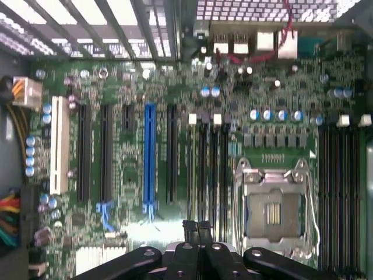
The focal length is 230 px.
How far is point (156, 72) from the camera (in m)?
0.219
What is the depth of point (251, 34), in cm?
19.8
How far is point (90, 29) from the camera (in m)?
0.162
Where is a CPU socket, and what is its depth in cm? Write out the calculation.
Position in the image: (273, 211)
Opposite edges: (239, 210), (314, 208)
Size in the image = √((314 - 239)² + (210 - 208)²) = 75 px
Physical size ≈ 7.1 cm
Depth = focal length × physical size / size in the image = 230 × 7.1 / 75 = 21.8 cm
